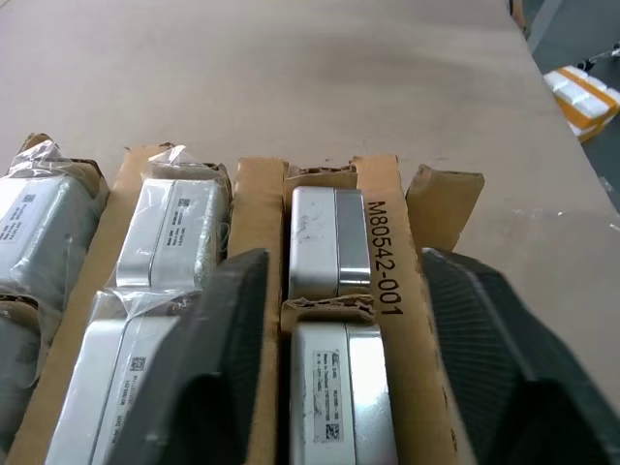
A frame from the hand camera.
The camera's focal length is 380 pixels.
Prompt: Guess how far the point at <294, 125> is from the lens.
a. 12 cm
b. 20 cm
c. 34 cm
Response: b

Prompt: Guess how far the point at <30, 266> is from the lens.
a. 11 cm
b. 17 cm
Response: a

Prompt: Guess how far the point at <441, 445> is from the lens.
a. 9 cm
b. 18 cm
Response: a

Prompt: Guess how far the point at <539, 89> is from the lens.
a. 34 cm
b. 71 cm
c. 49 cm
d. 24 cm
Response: d

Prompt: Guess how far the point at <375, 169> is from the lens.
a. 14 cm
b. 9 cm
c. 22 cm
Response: a

